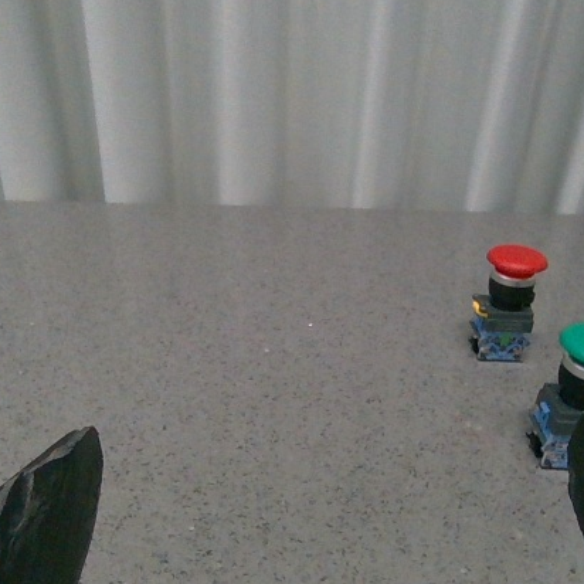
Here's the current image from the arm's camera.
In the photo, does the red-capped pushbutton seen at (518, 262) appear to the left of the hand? No.
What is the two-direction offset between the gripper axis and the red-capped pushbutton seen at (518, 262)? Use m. 0.150 m to the right and 0.080 m down.
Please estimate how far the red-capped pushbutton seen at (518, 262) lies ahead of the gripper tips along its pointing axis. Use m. Around 0.257 m.
